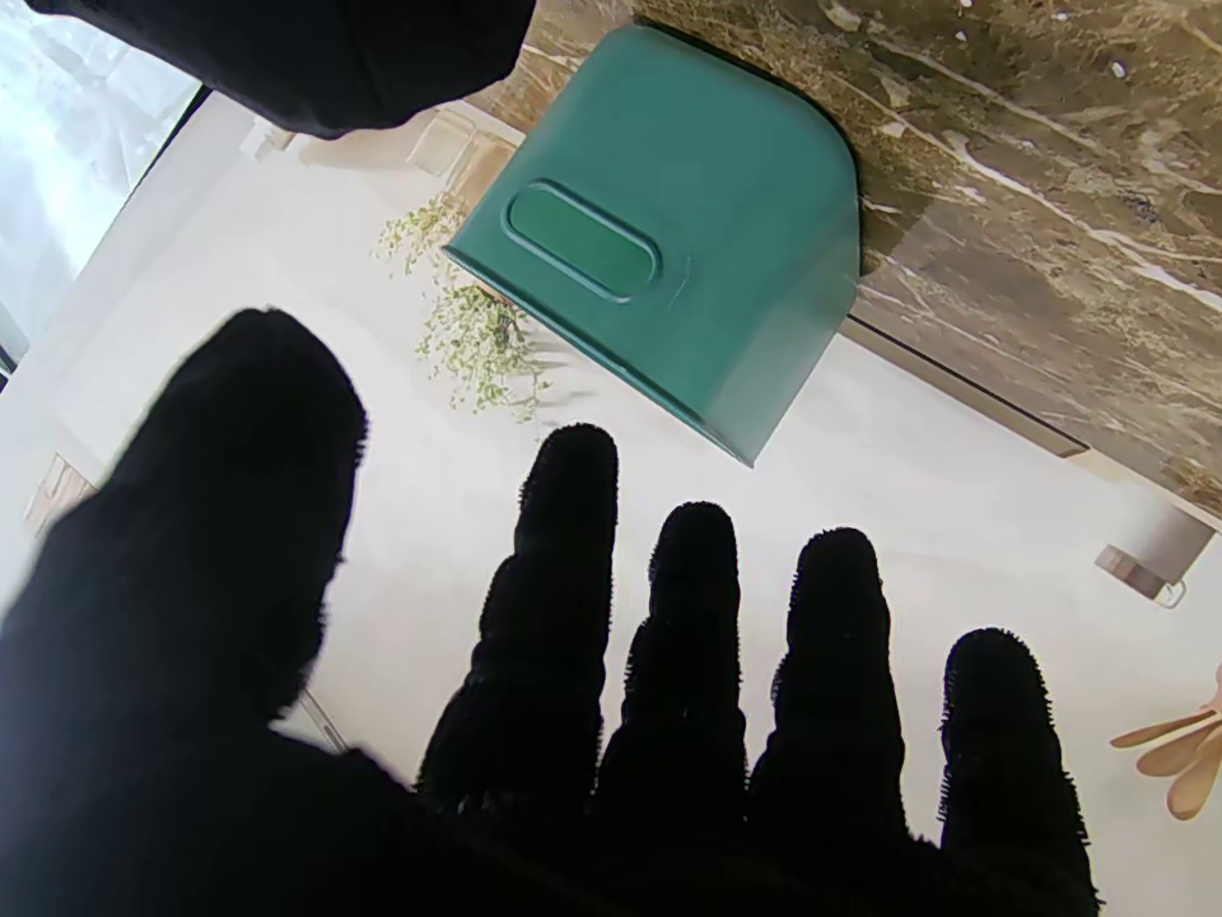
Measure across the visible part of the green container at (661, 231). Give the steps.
True size ~ 14.5 cm
Edges: (596, 359), (784, 88)
Apparent size = sqrt((784 - 596)**2 + (359 - 88)**2) = 330 px
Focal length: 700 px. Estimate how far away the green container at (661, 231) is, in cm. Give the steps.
Depth = focal length * true size / apparent size = 700 * 14.5 / 330 = 30.8 cm
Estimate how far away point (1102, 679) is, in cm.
51.9
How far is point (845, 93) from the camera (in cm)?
28.5
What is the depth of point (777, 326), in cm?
34.4
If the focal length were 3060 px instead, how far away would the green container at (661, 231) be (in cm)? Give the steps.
Depth = focal length * true size / apparent size = 3060 * 14.5 / 330 = 134.5 cm
